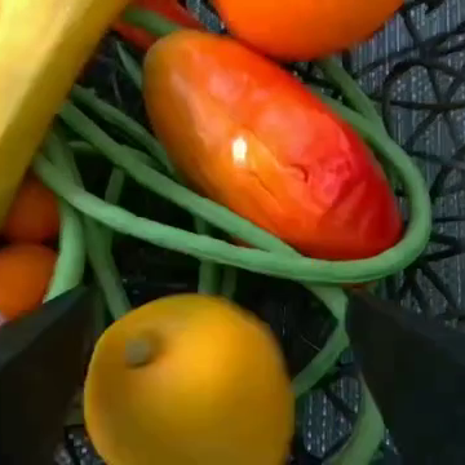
A guess about which side of the orange fruit near [189, 395] the small orange near [34, 224] is on turned out incorrect. Which side was guessed, left or right?
a) left b) right
b
If the robot clears objects from right to left in the image, which does it pick first, the small orange near [34, 224] or the orange fruit near [189, 395]?
a) the small orange b) the orange fruit
b
If someone viewed this photo upside down, would the small orange near [34, 224] look lower than the orange fruit near [189, 395] to them?
a) no b) yes
b
